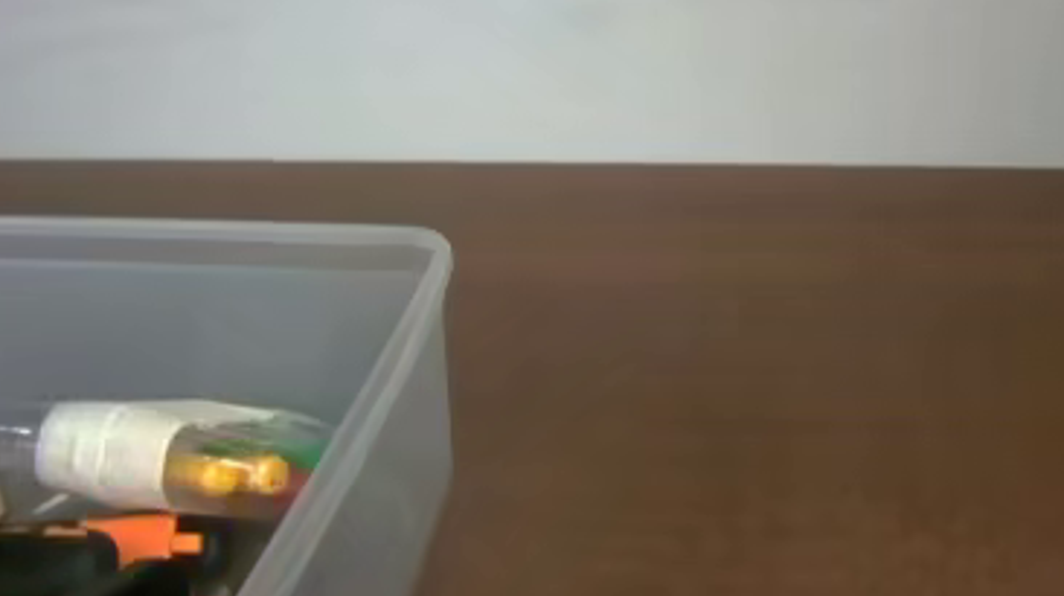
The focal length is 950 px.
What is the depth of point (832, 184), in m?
0.592
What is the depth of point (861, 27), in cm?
57.7
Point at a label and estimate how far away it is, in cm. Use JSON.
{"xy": [106, 440], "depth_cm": 29.8}
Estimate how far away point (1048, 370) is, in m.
0.418
